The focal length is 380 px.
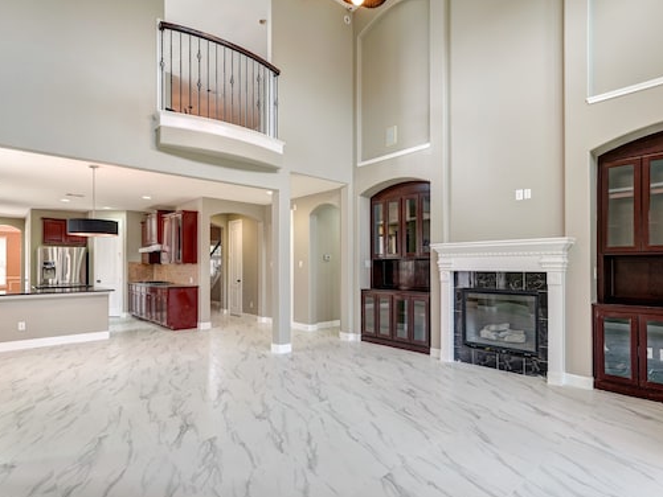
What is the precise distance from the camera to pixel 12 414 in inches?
132

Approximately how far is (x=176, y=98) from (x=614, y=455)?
31.4ft

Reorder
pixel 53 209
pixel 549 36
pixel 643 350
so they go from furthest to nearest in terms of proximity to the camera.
pixel 53 209, pixel 549 36, pixel 643 350

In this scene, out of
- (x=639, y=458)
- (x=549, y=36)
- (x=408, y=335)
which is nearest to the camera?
(x=639, y=458)

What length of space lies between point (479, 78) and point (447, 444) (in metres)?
4.55

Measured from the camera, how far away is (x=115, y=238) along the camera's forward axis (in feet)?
32.9

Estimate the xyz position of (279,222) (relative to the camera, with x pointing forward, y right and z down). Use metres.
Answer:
(5.85, -0.79, -0.39)

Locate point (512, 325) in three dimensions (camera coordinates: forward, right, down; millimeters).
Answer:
(4795, 2268, 973)

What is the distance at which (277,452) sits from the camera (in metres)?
2.64

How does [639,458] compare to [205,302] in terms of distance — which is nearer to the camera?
[639,458]

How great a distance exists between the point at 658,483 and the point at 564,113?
368 cm

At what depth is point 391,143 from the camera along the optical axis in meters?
6.26

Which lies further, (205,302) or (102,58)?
(205,302)

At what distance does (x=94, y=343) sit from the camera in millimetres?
6432

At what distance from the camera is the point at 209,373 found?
4638 mm

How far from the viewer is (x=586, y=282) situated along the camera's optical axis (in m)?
4.16

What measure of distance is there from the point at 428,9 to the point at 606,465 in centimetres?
601

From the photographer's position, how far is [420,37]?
5.93 m

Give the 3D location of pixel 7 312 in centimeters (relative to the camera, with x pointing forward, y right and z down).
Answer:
(578, -492, 98)

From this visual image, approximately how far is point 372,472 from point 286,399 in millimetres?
1503

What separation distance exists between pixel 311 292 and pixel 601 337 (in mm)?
5046

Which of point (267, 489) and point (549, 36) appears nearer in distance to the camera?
point (267, 489)

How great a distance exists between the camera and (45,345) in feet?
20.1
